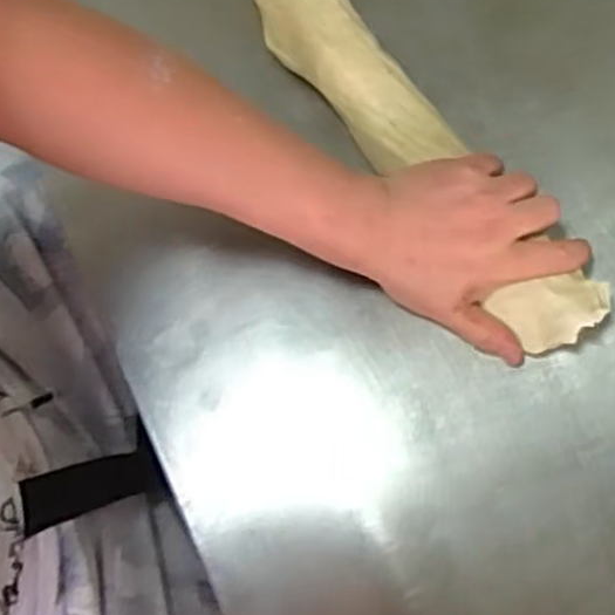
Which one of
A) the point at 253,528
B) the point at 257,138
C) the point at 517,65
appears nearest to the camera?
the point at 257,138

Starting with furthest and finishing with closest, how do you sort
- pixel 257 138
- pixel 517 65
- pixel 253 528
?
pixel 517 65 → pixel 253 528 → pixel 257 138

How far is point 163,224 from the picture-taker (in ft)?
2.044

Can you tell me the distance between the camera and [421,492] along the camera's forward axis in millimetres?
544

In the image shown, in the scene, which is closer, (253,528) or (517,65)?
(253,528)

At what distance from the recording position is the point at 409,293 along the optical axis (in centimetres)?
54.6

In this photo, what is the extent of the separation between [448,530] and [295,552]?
96 millimetres

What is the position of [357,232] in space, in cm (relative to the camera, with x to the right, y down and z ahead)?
(3.3, -5.0, 52.2)

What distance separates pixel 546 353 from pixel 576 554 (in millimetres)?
128

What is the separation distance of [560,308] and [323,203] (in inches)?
6.96

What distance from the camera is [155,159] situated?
475 mm

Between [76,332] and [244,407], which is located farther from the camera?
[76,332]

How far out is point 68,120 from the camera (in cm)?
44.7

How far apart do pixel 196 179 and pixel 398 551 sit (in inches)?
10.44

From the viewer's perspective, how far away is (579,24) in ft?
2.132

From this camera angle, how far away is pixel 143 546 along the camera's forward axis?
62.2 cm

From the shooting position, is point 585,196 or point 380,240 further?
point 585,196

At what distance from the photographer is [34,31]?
418 mm

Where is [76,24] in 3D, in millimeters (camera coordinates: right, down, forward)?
(-123, -153, 431)

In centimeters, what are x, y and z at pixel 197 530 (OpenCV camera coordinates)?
(-6.4, 13.4, 55.9)

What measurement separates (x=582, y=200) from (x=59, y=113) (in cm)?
37.5

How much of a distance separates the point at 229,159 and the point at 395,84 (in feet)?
0.556

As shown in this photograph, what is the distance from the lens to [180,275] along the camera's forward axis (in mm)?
609
